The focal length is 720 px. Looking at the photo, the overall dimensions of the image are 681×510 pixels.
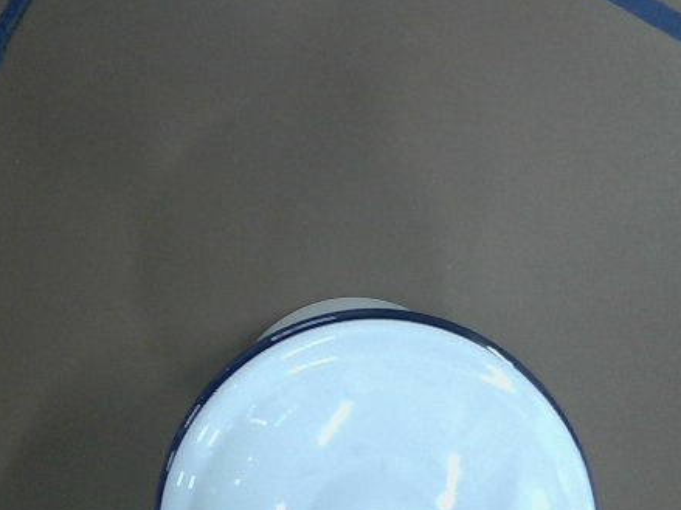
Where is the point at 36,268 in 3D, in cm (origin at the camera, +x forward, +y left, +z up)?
(27.6, 11.8, -0.5)

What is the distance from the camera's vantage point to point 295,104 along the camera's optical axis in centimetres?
27.7

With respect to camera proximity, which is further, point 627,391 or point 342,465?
point 627,391

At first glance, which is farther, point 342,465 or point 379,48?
point 379,48

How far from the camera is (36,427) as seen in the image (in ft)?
0.92

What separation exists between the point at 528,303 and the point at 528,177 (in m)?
0.05

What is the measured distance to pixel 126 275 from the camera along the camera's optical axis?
278mm

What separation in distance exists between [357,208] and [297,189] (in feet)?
0.08

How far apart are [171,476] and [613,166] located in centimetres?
19.9

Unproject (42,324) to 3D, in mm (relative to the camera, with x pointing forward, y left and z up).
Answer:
(277, 116, -27)

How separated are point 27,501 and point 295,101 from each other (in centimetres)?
18.7

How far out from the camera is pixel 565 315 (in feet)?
0.93

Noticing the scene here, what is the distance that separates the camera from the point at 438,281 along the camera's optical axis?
0.925 ft

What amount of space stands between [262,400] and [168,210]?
0.392 feet

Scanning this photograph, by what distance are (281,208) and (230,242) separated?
0.02m

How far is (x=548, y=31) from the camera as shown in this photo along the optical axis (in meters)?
0.28

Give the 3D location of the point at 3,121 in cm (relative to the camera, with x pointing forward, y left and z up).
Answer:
(27.3, 13.2, 5.2)

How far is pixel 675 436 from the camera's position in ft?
0.94

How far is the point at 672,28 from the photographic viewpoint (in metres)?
0.28

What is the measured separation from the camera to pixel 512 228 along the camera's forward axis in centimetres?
28.2
